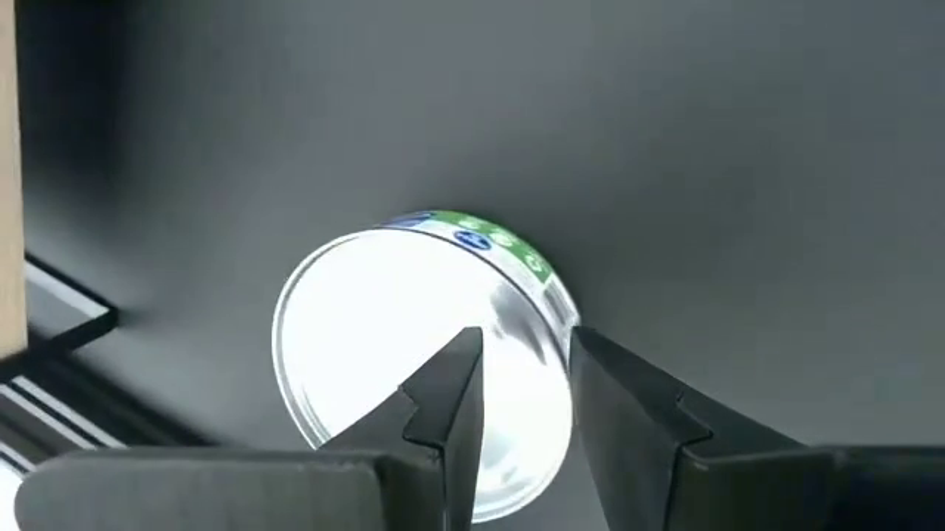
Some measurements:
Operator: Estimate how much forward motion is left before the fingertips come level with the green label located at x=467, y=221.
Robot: ~1.1 in.
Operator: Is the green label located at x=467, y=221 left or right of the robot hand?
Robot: Left.
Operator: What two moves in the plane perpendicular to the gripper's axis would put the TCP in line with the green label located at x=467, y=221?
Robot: 0.5 in left; 1.0 in up.
